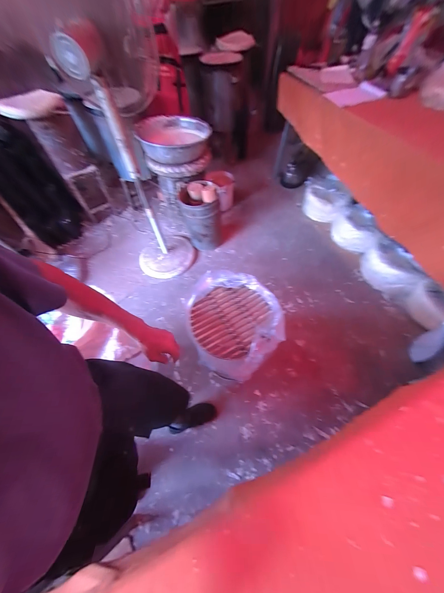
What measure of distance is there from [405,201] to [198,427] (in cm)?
169.6

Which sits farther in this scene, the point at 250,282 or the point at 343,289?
the point at 343,289

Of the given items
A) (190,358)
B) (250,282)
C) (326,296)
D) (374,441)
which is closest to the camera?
(374,441)

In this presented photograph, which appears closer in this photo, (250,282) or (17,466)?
(17,466)

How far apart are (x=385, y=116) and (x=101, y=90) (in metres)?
1.472

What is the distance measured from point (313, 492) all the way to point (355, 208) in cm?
174.5

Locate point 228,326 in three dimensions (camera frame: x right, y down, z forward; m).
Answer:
(0.028, 0.130, 0.922)

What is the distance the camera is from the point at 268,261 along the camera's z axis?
1.609m

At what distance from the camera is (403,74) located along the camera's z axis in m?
1.330

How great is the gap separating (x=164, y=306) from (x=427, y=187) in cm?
166.3

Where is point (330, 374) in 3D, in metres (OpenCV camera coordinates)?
(0.624, 0.447, 1.231)

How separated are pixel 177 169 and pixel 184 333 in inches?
43.19

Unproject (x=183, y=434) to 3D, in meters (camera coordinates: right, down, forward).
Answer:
(-0.202, 0.714, 1.106)

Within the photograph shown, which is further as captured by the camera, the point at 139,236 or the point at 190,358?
the point at 139,236

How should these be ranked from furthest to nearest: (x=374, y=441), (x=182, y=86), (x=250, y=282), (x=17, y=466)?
(x=182, y=86) → (x=250, y=282) → (x=374, y=441) → (x=17, y=466)

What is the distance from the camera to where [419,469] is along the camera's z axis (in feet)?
1.300

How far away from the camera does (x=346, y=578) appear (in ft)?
1.086

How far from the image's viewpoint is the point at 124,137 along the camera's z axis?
108.1 centimetres

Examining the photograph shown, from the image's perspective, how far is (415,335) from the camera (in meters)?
1.292

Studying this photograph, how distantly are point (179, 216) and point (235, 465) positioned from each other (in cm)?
169.0

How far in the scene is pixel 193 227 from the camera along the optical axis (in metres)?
1.582

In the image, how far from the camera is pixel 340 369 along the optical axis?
1.240 m

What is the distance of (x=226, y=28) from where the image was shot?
1772 mm
